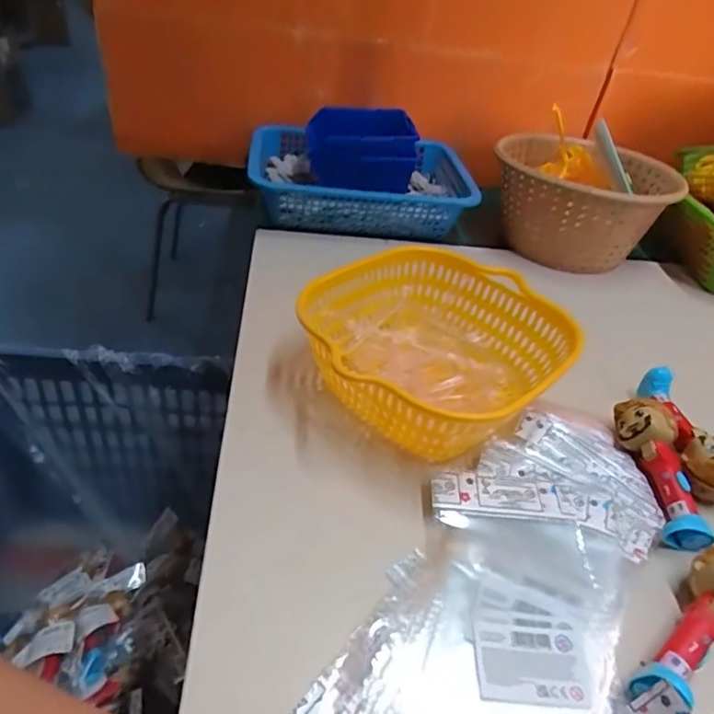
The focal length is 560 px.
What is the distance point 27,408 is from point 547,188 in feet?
3.061

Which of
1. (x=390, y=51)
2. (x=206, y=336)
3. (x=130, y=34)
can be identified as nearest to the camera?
(x=130, y=34)

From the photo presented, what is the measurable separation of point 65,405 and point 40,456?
96 mm

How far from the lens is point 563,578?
0.352 m

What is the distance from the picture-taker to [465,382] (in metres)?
0.473

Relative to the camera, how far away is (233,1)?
1.848 ft

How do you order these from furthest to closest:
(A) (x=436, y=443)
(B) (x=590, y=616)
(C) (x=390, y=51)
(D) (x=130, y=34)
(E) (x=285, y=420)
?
(C) (x=390, y=51), (D) (x=130, y=34), (E) (x=285, y=420), (A) (x=436, y=443), (B) (x=590, y=616)

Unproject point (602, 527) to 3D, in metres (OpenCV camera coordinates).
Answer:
(0.168, 0.117, 0.385)

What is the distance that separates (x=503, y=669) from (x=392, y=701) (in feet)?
0.210

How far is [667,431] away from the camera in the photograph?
441 millimetres

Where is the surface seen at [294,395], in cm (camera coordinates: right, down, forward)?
(-5.2, 3.2, 47.3)

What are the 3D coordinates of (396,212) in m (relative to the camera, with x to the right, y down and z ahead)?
(0.048, -0.179, 0.695)

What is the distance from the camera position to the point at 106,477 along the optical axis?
111.1 cm

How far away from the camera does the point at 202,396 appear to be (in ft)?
3.334

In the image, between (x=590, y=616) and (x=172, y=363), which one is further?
(x=172, y=363)

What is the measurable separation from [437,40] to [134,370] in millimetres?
707

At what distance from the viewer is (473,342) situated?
0.524 m

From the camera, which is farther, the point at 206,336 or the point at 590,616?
the point at 206,336

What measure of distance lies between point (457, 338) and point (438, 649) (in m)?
0.282

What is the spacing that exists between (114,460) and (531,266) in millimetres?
864

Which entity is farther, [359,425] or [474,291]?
[474,291]

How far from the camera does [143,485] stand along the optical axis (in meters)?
1.113

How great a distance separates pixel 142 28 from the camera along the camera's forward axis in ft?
1.890
